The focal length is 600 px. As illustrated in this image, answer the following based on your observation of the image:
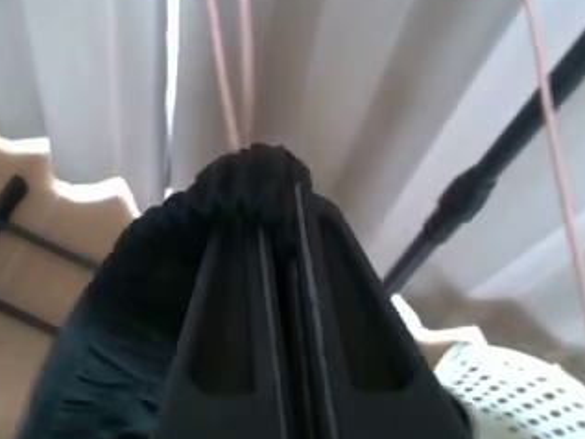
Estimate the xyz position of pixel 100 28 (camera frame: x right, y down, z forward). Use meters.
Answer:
(-0.311, -0.309, 0.955)

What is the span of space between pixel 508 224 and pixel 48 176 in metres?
1.00

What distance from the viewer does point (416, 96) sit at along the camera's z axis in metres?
0.83

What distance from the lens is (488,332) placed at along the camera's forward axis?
1326 mm

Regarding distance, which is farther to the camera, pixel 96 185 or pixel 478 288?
pixel 96 185

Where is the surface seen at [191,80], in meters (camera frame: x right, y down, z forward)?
(-0.156, -0.213, 0.915)

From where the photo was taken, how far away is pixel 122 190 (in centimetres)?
137.6

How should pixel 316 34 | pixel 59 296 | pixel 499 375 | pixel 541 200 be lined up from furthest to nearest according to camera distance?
pixel 59 296 > pixel 499 375 > pixel 541 200 > pixel 316 34

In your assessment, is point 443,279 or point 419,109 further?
point 443,279

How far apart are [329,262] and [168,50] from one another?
855 millimetres

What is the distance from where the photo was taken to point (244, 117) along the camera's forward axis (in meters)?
1.01

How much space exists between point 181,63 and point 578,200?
588 mm

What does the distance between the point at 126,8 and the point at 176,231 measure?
33.77 inches

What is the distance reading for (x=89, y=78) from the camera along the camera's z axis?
105.5cm

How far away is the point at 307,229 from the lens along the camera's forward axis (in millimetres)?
113

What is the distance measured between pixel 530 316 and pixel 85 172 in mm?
971

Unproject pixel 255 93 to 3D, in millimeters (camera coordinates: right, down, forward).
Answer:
(-60, -202, 968)

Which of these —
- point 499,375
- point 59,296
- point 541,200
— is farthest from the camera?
point 59,296

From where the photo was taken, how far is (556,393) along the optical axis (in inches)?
41.82

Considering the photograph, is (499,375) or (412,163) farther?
(499,375)

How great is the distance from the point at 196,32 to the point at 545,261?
2.140 ft

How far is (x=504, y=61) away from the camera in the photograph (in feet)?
2.29

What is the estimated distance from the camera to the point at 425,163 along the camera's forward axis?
87.7 cm
